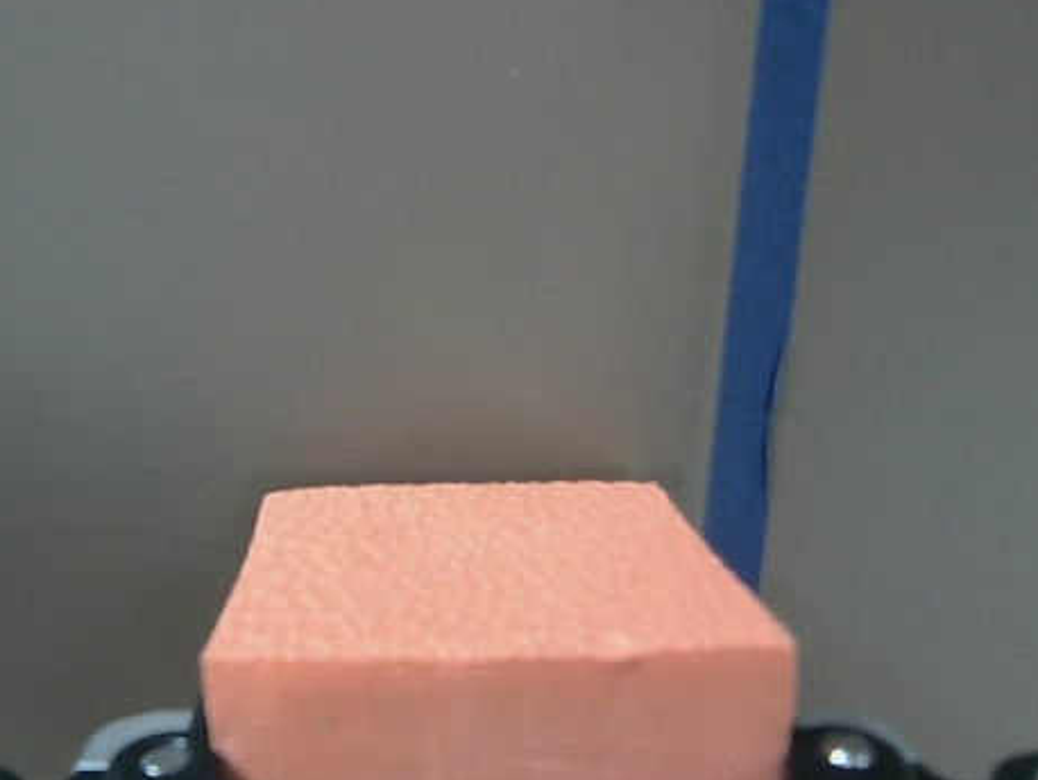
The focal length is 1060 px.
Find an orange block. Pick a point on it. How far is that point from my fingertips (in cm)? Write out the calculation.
Where the fingertips would meet: at (473, 662), depth ≈ 15.9 cm
Orange block: at (502, 704), depth ≈ 10.7 cm
Ahead = object depth - fingertip depth = 10.7 - 15.9 = -5.2 cm
Right of the fingertips ≈ -0.1 cm
Down from the fingertips ≈ -0.8 cm
Distance = √(ahead² + right² + down²) = √((-5.2)² + (-0.1)² + (-0.8)²) = 5.3 cm
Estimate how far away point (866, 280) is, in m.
0.16
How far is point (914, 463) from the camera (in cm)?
16.6
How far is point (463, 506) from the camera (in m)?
0.15
